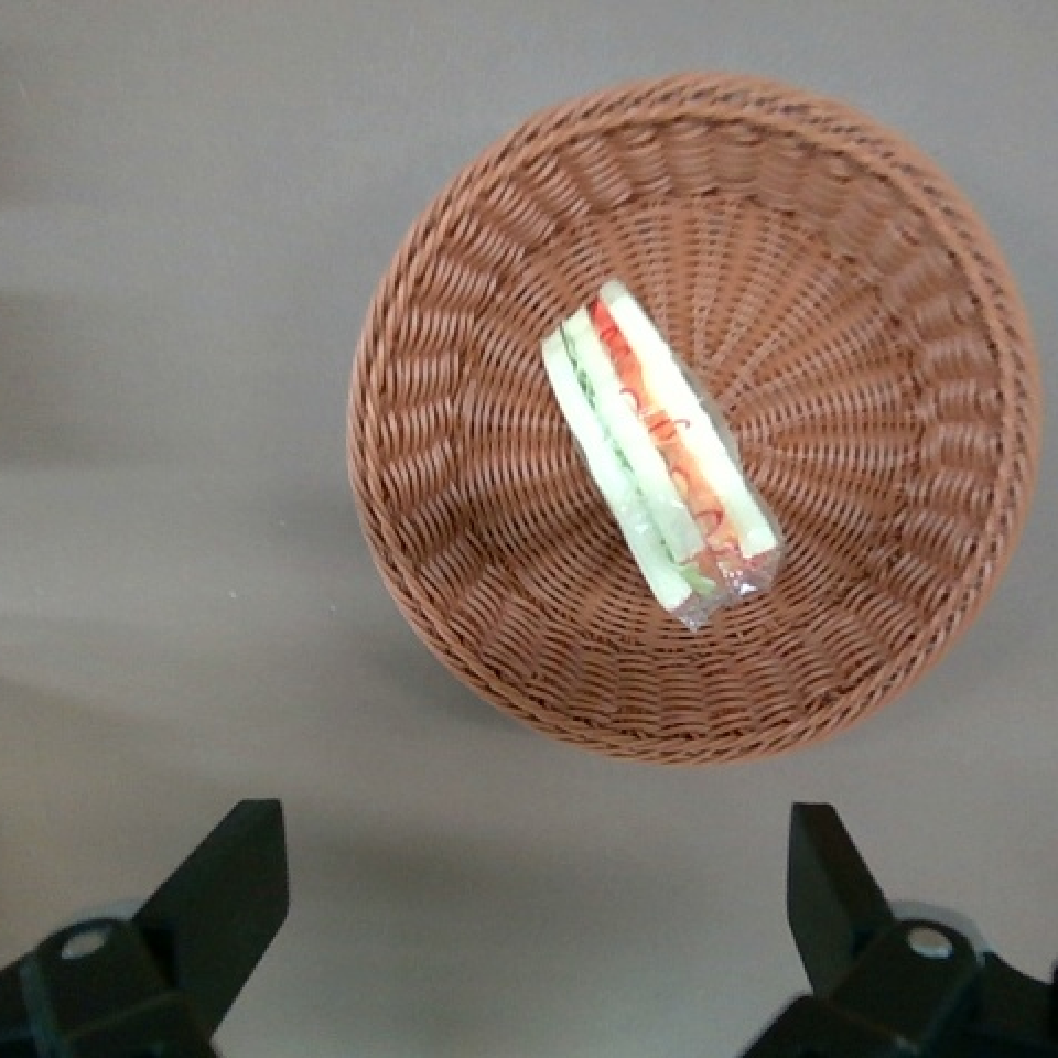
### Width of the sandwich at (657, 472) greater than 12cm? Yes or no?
no

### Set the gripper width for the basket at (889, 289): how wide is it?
29.2cm

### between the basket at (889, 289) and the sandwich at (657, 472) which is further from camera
the basket

